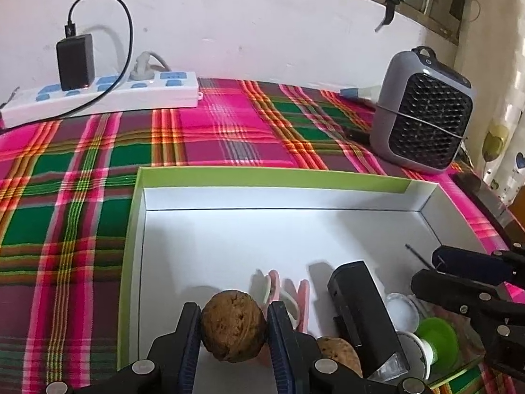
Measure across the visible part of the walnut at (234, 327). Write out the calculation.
Actual size ≈ 2.9 cm
Endpoints: (234, 290), (234, 362)
Size in pixels = 362 − 290 = 72 px
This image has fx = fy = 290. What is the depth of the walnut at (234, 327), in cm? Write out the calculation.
Distance from the camera = focal length × actual size ÷ size in pixels = 290 × 2.9 ÷ 72 = 11.7 cm
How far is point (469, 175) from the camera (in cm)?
31.4
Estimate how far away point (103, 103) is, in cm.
28.8
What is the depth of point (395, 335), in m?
0.117
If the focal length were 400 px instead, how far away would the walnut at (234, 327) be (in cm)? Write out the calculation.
Distance from the camera = focal length × actual size ÷ size in pixels = 400 × 2.9 ÷ 72 = 16.1 cm
